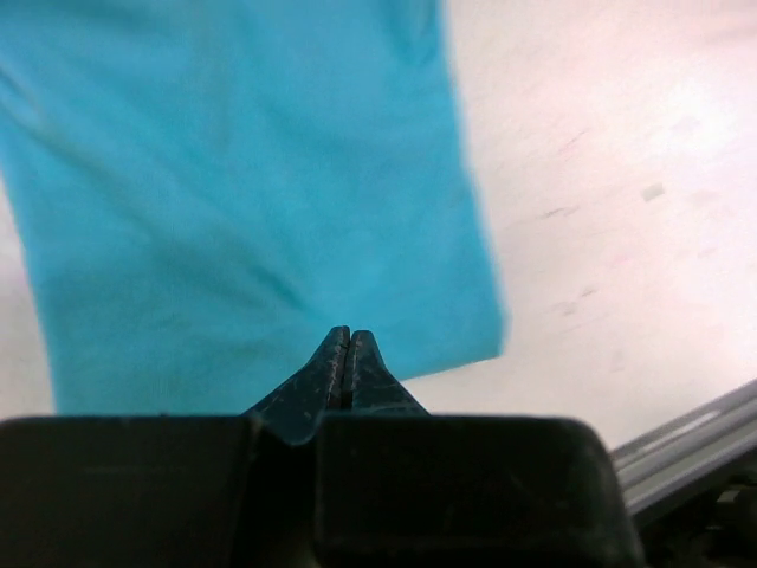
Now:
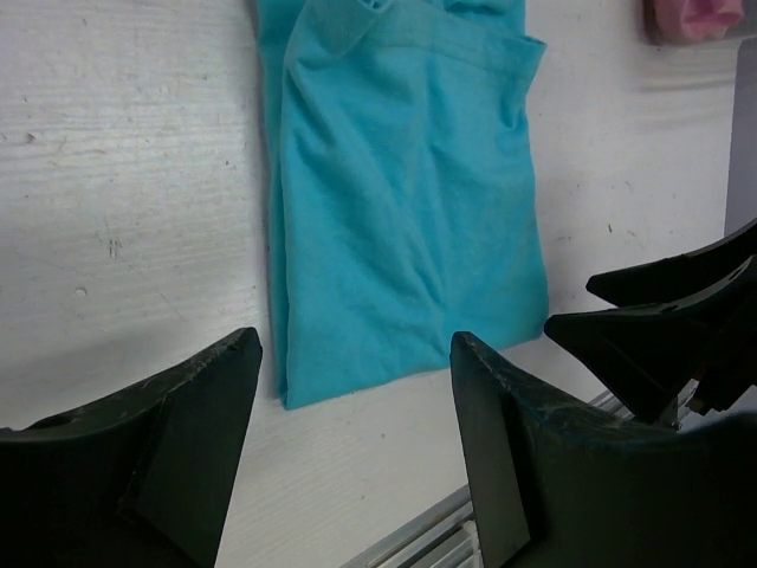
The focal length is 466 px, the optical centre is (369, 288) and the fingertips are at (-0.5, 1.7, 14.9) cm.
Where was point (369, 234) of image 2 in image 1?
[149, 228]
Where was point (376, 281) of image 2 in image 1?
[191, 288]
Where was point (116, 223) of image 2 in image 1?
out of view
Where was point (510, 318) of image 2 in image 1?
[437, 330]
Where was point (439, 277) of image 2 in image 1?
[301, 278]
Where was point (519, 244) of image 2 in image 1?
[443, 225]
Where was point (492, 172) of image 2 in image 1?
[373, 126]
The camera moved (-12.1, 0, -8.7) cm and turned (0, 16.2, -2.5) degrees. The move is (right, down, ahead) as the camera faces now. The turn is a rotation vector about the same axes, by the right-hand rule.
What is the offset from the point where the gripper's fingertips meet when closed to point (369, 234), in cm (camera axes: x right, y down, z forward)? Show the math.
In image 1: (149, 228)
Lens distortion: small
With the camera's turn undone = (149, 228) rotated by (0, -16.2, 2.5) degrees = (-39, 201)
Disparity in x = -39 - 369 = -408 px
Pixels from centre = -39 - 369 = -408 px
Depth = (focal length × move right - pixels from centre × move ahead) / disparity = (466 × (-12.1) - (-408) × (-8.7)) / (-408) = (-5638.6 - 3549.6) / (-408) = -9188.2 / (-408) = 22.5 cm
Right of the camera = (x - centre x) × depth / focal length = (369 - 369) × 22.5 / 466 = 0.0 cm
Down from the camera = (y - centre y) × depth / focal length = (234 - 288) × 22.5 / 466 = -2.6 cm
From the fingertips = (right, down, depth) - fingertips = (0.0, -2.6, 22.5) - (-0.5, 1.7, 14.9) = (0.5, -4.3, 7.6) cm
Between the fingers? no
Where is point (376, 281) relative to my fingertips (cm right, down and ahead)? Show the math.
In image 1: (191, 288)
Lens distortion: small
With the camera's turn undone = (191, 288) rotated by (0, -16.2, 2.5) degrees = (17, 276)
Disparity in x = 17 - 376 = -359 px
Pixels from centre = 17 - 369 = -352 px
Depth = (focal length × move right - pixels from centre × move ahead) / disparity = (466 × (-12.1) - (-352) × (-8.7)) / (-359) = (-5638.6 - 3062.4) / (-359) = -8701 / (-359) = 24.2 cm
Right of the camera = (x - centre x) × depth / focal length = (376 - 369) × 24.2 / 466 = 0.4 cm
Down from the camera = (y - centre y) × depth / focal length = (281 - 288) × 24.2 / 466 = -0.4 cm
From the fingertips = (right, down, depth) - fingertips = (0.4, -0.4, 24.2) - (-0.5, 1.7, 14.9) = (0.9, -2.1, 9.3) cm
Between the fingers? no
